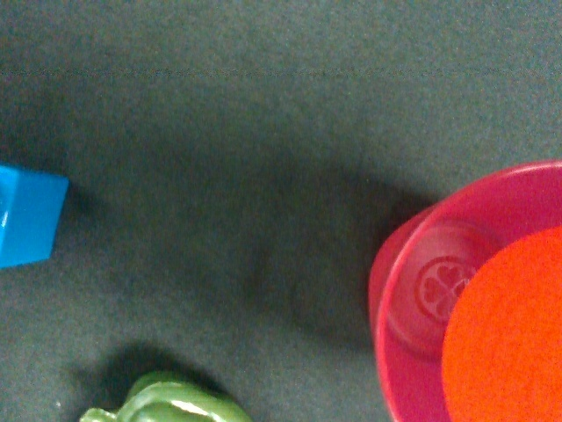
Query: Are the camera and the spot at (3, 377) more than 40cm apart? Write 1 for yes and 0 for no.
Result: 0
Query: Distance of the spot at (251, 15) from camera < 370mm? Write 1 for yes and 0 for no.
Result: 1
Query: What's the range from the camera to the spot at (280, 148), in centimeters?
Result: The spot at (280, 148) sits about 19.7cm away.
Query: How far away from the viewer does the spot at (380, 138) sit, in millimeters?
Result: 196mm, roughly.
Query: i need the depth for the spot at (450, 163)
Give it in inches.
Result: That's 7.7in.
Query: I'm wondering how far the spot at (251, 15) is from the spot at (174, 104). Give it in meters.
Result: Around 0.043m.
